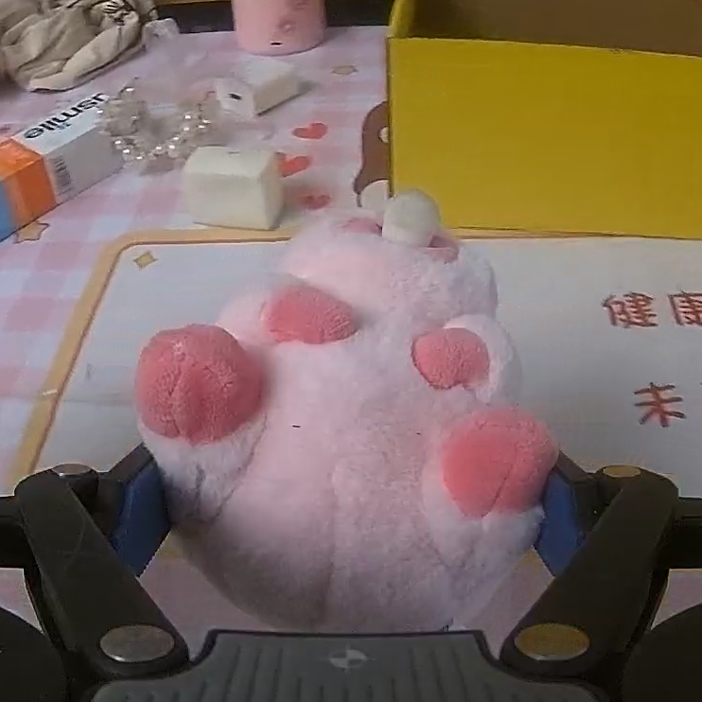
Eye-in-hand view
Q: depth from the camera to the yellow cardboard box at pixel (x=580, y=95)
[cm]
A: 34.5
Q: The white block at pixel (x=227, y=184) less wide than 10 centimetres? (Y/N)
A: Y
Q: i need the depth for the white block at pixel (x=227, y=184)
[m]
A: 0.405
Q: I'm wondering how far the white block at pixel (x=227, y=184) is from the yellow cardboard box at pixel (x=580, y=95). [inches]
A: 8.0
